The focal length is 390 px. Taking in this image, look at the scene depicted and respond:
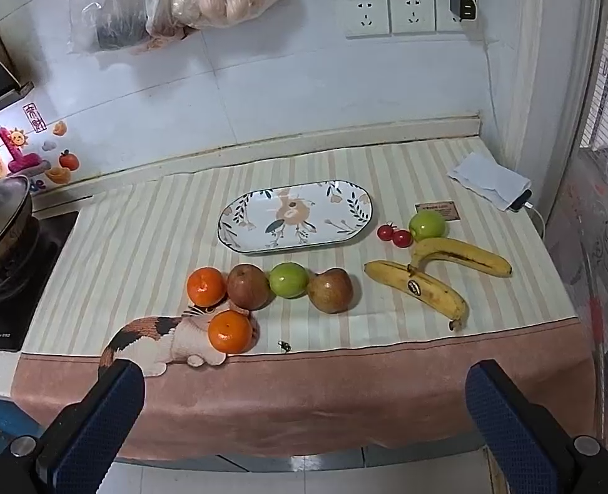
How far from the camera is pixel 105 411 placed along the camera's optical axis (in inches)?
3.42

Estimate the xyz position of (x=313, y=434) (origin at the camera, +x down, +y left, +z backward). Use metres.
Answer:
(0.274, -0.013, -0.521)

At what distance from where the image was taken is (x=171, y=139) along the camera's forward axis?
826 mm

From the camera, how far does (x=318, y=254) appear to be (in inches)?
25.59

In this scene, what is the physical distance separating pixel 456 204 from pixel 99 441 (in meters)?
0.692

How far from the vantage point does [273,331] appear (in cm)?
56.2

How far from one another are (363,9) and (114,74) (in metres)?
0.519

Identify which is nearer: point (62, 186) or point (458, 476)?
point (62, 186)

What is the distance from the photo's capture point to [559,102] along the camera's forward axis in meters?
0.590

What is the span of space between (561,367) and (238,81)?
76.7cm

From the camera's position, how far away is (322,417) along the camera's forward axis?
19.17 inches

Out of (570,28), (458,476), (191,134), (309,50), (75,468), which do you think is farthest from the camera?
(458,476)

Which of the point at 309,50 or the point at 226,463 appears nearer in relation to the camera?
the point at 309,50

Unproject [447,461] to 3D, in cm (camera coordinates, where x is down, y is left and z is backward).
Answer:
(67.6, -45.3, -102.4)

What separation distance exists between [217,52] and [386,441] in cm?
75.4

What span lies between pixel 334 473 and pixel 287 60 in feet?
3.763

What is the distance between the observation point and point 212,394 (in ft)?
1.660

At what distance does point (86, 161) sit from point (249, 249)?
0.541 metres

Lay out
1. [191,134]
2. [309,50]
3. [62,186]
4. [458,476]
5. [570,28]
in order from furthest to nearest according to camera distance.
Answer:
[458,476], [62,186], [191,134], [309,50], [570,28]

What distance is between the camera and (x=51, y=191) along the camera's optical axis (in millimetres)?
907

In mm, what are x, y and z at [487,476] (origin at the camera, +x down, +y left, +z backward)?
(720, -578, -959)

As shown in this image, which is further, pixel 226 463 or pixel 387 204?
pixel 226 463

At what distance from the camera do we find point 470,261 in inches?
22.36
